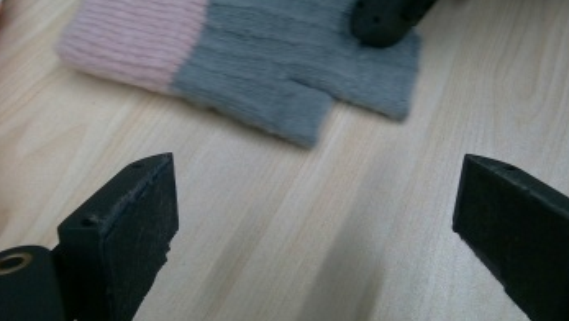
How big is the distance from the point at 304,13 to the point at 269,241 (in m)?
0.108

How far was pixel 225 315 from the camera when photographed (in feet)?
0.398

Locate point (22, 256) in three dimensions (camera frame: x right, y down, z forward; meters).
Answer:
(-0.046, 0.017, 0.062)

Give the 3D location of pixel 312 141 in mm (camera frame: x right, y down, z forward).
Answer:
(11, -8, 147)

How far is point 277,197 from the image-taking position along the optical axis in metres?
0.139

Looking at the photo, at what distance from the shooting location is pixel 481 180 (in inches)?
3.31

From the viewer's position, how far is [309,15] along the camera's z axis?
169 millimetres

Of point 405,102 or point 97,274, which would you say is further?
point 405,102

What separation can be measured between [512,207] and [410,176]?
70mm

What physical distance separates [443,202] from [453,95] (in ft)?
0.175

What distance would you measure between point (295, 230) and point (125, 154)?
75 mm

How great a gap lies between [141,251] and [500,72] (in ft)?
0.576

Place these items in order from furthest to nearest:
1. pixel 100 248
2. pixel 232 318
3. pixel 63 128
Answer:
pixel 63 128 → pixel 232 318 → pixel 100 248

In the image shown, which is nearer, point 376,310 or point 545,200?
point 545,200

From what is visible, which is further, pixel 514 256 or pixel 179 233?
pixel 179 233

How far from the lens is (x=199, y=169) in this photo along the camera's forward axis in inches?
5.63

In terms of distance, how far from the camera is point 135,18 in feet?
0.540

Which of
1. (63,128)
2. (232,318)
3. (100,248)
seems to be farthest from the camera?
(63,128)

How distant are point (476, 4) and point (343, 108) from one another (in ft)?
0.343

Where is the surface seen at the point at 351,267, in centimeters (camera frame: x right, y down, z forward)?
(2.4, 3.9, 12.9)

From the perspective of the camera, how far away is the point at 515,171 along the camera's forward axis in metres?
0.080

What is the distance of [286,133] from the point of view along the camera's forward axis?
146mm

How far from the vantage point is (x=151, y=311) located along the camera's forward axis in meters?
0.121
